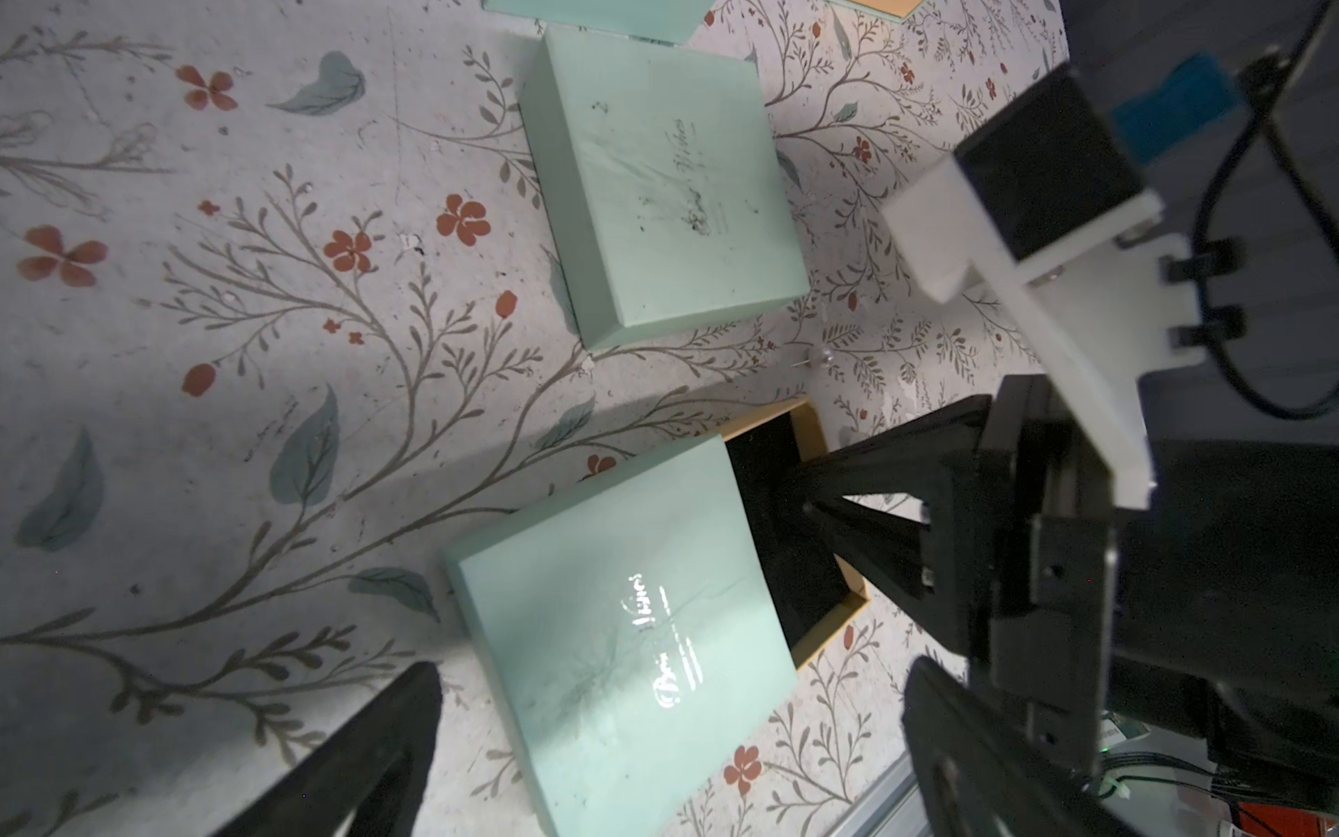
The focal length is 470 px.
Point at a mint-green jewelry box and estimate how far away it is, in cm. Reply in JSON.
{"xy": [611, 588], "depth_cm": 13.6}
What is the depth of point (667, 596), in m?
0.145
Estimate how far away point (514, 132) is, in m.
0.174
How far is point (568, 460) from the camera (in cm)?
17.3
